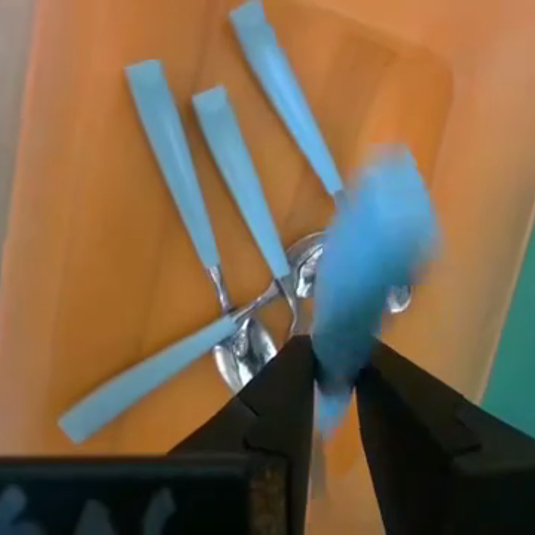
Query: If the image is revealed gradually from the bottom up, which of the teal handle at <143, 378> or the pale-blue handle at <153, 97> appears first?
Result: The teal handle
Query: To push the teal handle at <143, 378> out of the shot without it ever being centred, should the camera turn left or right?
Result: Right
